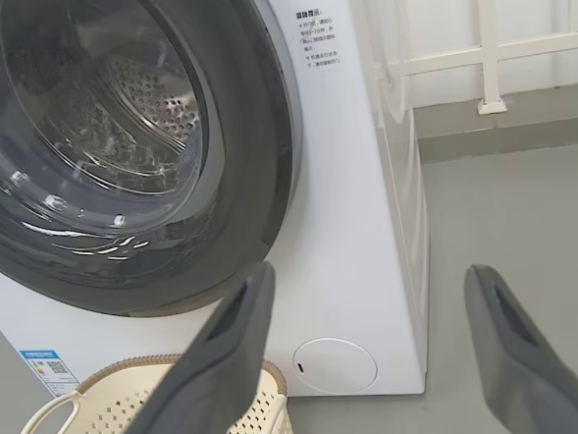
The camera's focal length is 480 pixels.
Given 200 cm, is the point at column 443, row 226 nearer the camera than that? Yes
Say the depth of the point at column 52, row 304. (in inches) 26 in from the camera.
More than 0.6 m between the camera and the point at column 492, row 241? Yes
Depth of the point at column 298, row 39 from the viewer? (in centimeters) 40 cm or so.
